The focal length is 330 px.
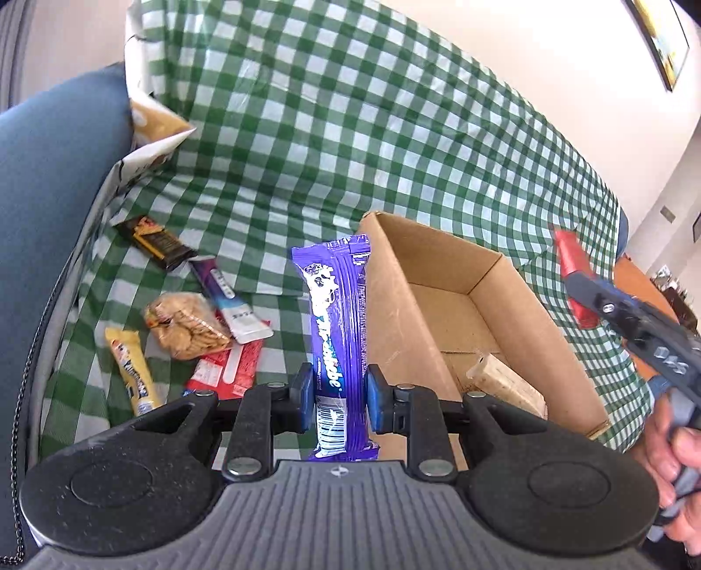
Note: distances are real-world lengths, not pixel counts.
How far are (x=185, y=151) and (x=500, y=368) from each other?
57.0 cm

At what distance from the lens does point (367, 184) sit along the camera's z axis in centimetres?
60.0

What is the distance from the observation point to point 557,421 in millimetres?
372

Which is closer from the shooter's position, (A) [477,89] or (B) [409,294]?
(B) [409,294]

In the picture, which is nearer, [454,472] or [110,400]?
[454,472]

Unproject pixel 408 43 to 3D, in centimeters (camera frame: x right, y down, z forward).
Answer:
(13.1, -48.7, 48.8)

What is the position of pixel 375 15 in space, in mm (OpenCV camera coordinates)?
(63, -522, 445)

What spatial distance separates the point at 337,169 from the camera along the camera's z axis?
55.9 centimetres

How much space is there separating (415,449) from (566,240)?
0.194 meters

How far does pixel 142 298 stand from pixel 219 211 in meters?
0.213

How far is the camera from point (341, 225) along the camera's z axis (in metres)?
0.606

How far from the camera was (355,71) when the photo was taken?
1.633 feet

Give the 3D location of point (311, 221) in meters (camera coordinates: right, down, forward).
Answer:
(-0.053, -0.127, 0.568)

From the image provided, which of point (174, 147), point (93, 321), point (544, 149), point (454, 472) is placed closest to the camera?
point (454, 472)

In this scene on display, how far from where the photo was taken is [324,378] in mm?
134

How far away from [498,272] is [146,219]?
1.830ft

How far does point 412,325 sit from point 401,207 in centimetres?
42.8

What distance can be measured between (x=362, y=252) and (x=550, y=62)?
3.482 ft

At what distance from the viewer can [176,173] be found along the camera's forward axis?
0.493 meters

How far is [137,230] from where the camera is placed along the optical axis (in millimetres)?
347

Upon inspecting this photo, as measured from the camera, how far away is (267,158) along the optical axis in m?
0.500

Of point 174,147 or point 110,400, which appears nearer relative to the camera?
point 110,400

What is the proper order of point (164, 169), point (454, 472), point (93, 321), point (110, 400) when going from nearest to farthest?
point (454, 472) → point (110, 400) → point (93, 321) → point (164, 169)
